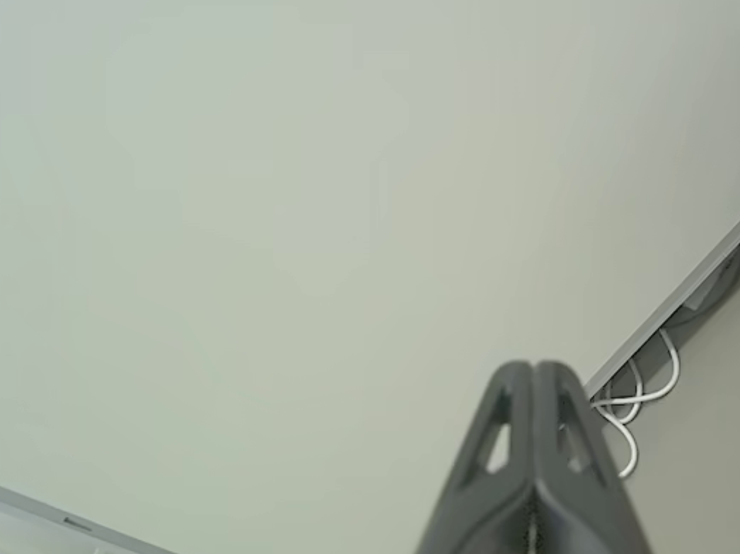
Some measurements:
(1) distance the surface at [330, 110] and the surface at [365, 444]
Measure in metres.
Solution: roughly 0.412 metres
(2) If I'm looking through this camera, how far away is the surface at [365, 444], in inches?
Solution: The depth is 34.9 inches.
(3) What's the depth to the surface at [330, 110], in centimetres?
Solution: The camera is 70.4 centimetres from the surface at [330, 110].
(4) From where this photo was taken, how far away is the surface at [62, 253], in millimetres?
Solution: Estimated at 787 millimetres.
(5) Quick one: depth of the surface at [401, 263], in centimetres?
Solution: It's about 77.0 centimetres away.
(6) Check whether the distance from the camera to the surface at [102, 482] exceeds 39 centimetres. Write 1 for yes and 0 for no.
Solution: 1
